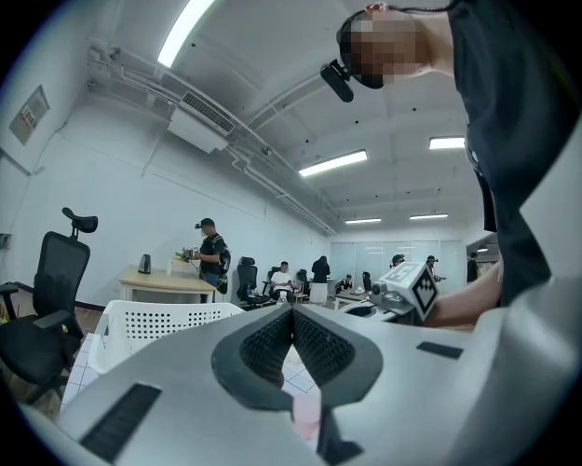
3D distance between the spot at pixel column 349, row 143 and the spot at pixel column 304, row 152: 104.5 cm
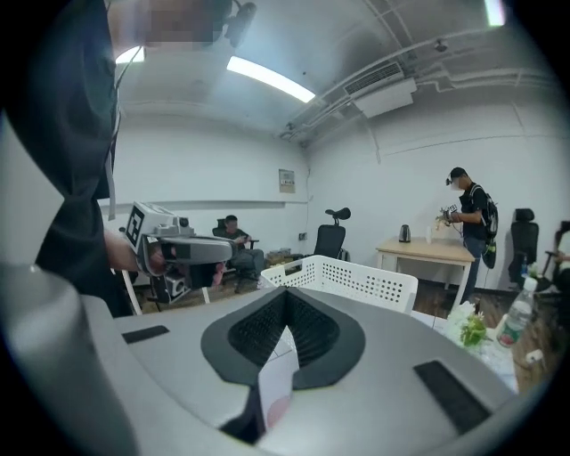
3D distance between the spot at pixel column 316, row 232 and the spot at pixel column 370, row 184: 169.0 cm
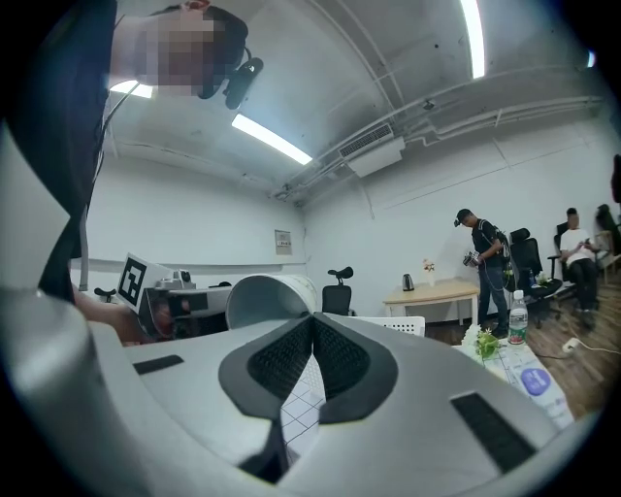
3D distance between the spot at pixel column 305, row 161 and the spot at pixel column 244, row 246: 184.6 cm
